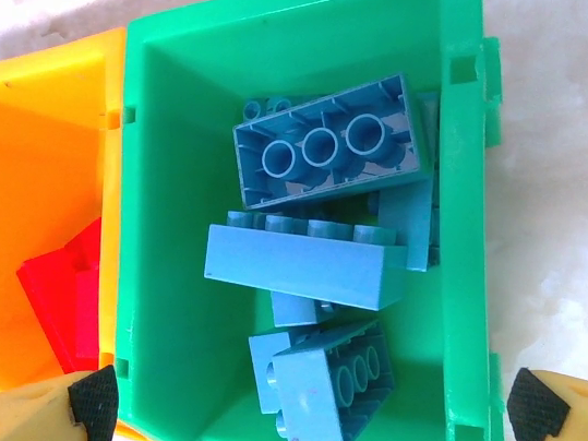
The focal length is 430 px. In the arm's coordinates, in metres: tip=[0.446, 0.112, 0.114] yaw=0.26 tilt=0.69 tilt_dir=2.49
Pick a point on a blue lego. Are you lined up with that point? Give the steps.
Blue lego: at (346, 264)
Going straight down, the gripper lands at: (415, 329)
Offset right in the image ≈ -0.005 m
Offset up in the image ≈ 0.028 m
Image right, in the arm's axes = (cos(yaw), sin(yaw)) = (cos(0.26), sin(0.26)) = (0.966, 0.257)
Image up, in the arm's axes = (-sin(yaw), cos(yaw)) = (-0.257, 0.966)
Move = offset right × image right + offset up × image up = -0.005 × (0.966, 0.257) + 0.028 × (-0.257, 0.966) = (-0.012, 0.026) m
New position = tip + move = (0.446, 0.112) + (-0.012, 0.026) = (0.434, 0.138) m
Distance to move = √((-0.012)² + 0.026²) = 0.029 m
Lined up (within 0.02 m)? 0.029 ≥ 0.02, so no
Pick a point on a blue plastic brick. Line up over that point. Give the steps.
Blue plastic brick: at (354, 141)
Going straight down, the gripper lands at: (415, 329)
Offset right in the image ≈ -0.006 m
Offset up in the image ≈ 0.068 m
Image right, in the arm's axes = (cos(yaw), sin(yaw)) = (cos(0.26), sin(0.26)) = (0.966, 0.257)
Image up, in the arm's axes = (-sin(yaw), cos(yaw)) = (-0.257, 0.966)
Move = offset right × image right + offset up × image up = -0.006 × (0.966, 0.257) + 0.068 × (-0.257, 0.966) = (-0.023, 0.064) m
New position = tip + move = (0.446, 0.112) + (-0.023, 0.064) = (0.423, 0.176) m
Distance to move = √((-0.023)² + 0.064²) = 0.068 m
Lined up already (within 0.02 m)? 0.068 ≥ 0.02, so no
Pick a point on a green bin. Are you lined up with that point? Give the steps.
Green bin: at (336, 30)
Going straight down, the gripper lands at: (415, 329)
Offset right in the image ≈ -0.008 m
Offset up in the image ≈ 0.102 m
Image right, in the arm's axes = (cos(yaw), sin(yaw)) = (cos(0.26), sin(0.26)) = (0.966, 0.257)
Image up, in the arm's axes = (-sin(yaw), cos(yaw)) = (-0.257, 0.966)
Move = offset right × image right + offset up × image up = -0.008 × (0.966, 0.257) + 0.102 × (-0.257, 0.966) = (-0.034, 0.096) m
New position = tip + move = (0.446, 0.112) + (-0.034, 0.096) = (0.412, 0.208) m
Distance to move = √((-0.034)² + 0.096²) = 0.102 m
Lined up (within 0.02 m)? 0.102 ≥ 0.02, so no
